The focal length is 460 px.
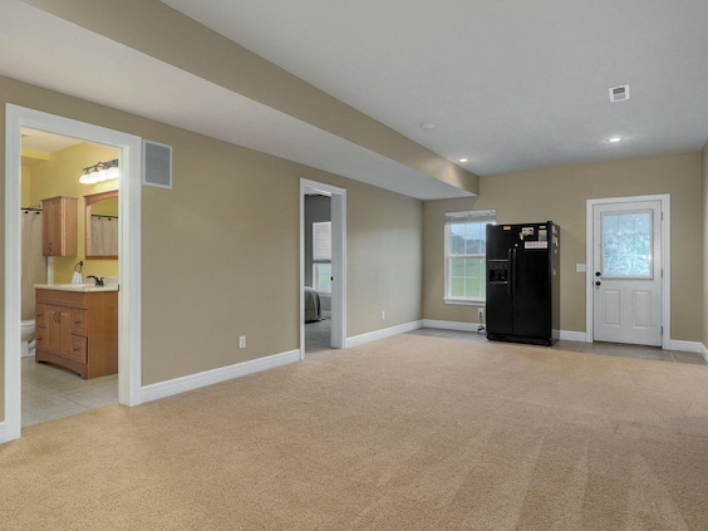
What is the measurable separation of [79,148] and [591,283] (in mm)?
7024

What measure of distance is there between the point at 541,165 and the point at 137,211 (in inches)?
215

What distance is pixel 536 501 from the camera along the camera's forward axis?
2.25 meters

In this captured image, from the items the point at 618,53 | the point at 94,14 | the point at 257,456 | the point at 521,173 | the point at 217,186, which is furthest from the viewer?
the point at 521,173

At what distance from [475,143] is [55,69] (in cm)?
427

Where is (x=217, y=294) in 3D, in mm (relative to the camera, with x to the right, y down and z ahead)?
(-1277, 270, 4275)

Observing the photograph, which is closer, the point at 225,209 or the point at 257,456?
the point at 257,456

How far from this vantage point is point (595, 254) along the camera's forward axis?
6607mm

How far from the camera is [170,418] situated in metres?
3.30

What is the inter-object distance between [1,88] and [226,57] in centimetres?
140

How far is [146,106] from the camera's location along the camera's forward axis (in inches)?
132

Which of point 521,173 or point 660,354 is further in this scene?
point 521,173

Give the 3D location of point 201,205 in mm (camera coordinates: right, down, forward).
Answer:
(-1377, -543, 4112)

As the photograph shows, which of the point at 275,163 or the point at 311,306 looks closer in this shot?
the point at 275,163

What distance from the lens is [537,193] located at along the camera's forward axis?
7021mm

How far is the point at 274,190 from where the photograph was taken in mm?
4929

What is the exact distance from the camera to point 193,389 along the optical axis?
402 cm

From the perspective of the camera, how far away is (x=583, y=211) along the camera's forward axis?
668cm

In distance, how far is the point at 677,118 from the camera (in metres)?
4.61

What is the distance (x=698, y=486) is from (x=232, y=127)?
3.90 meters

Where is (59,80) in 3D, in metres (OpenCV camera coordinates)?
(-1.88, -1.18, 2.88)

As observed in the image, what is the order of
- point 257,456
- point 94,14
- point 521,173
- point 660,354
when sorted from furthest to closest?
1. point 521,173
2. point 660,354
3. point 257,456
4. point 94,14

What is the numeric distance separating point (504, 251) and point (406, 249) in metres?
1.61
